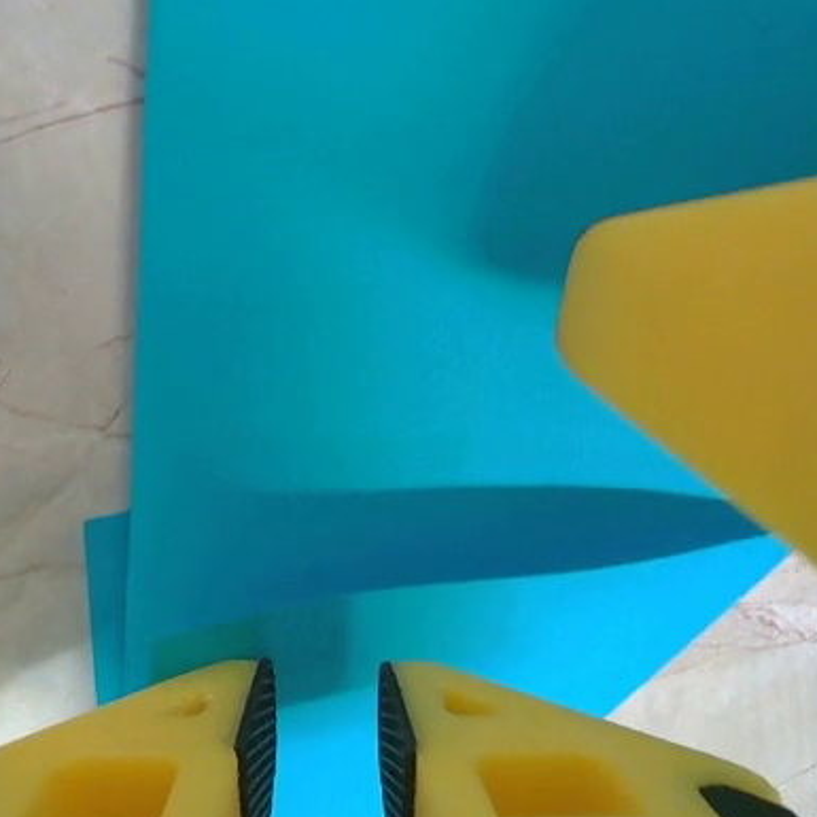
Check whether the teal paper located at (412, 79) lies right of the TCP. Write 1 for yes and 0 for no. 1
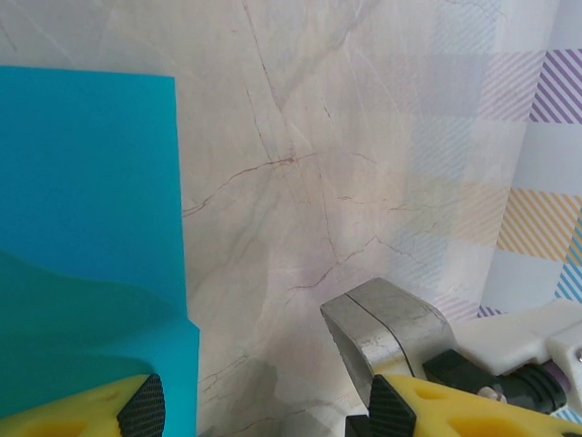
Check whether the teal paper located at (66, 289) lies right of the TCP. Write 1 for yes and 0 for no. 0
